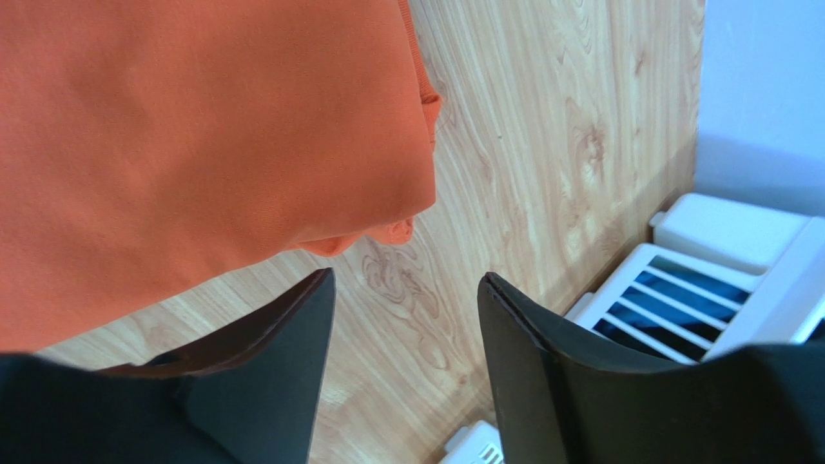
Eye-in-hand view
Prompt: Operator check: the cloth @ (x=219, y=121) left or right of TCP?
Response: left

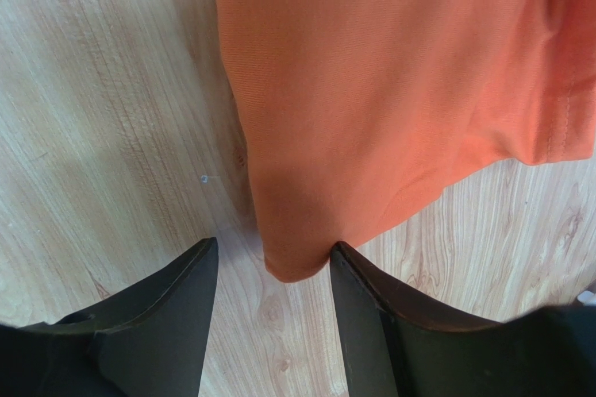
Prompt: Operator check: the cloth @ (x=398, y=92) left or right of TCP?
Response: right

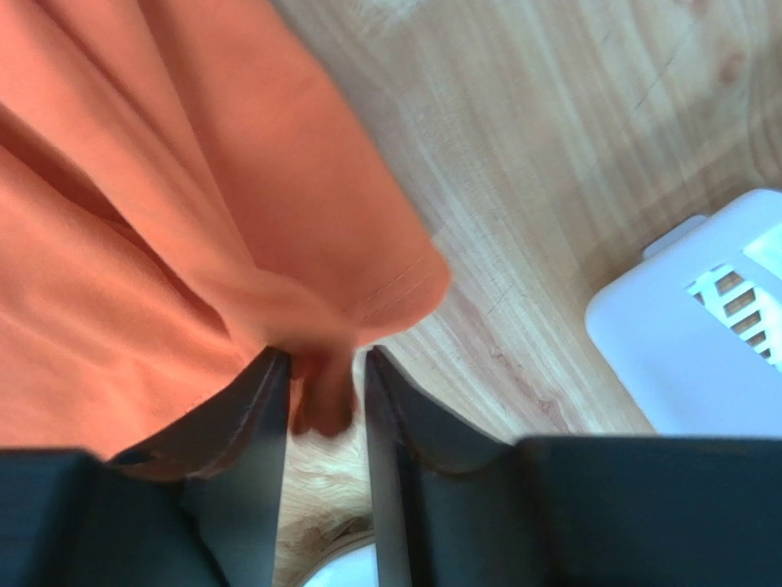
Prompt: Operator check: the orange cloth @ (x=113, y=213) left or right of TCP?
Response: left

